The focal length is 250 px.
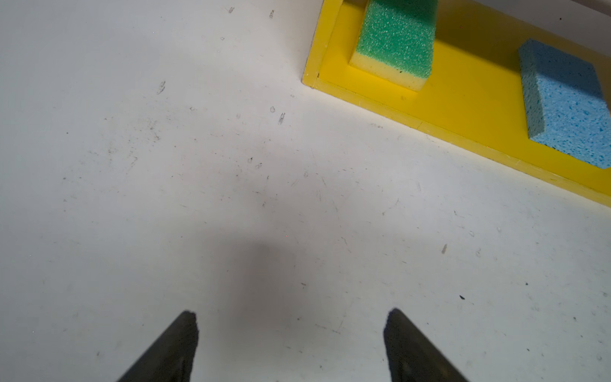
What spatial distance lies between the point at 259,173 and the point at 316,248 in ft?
0.21

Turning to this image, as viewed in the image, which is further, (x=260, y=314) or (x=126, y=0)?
(x=126, y=0)

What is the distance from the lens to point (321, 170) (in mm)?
200

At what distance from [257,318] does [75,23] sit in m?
0.27

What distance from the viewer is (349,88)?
0.719 ft

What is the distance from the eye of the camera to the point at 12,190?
0.15 m

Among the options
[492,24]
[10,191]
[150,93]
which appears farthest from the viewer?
[492,24]

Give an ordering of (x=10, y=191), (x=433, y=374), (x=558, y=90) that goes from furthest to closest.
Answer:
(x=558, y=90) → (x=10, y=191) → (x=433, y=374)

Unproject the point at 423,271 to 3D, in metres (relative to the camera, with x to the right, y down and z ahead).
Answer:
(0.084, 0.054, 0.191)

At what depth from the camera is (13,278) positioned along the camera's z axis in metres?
0.13

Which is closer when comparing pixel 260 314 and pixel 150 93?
pixel 260 314

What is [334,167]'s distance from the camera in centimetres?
20.3

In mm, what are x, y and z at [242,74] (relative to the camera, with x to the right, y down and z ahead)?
(-55, -96, 213)

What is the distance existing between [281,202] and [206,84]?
11.4 centimetres

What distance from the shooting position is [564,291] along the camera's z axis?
0.694 ft

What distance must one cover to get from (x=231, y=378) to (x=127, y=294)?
0.07 m

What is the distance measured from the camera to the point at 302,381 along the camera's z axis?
0.15 metres

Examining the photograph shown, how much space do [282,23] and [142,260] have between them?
9.13 inches

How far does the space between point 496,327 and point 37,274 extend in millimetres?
294

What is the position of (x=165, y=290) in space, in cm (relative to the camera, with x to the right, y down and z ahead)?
(-8.4, 5.6, 15.0)

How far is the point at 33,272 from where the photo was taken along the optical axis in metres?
0.14

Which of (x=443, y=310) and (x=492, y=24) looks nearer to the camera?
(x=443, y=310)

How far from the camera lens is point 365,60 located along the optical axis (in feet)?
0.72
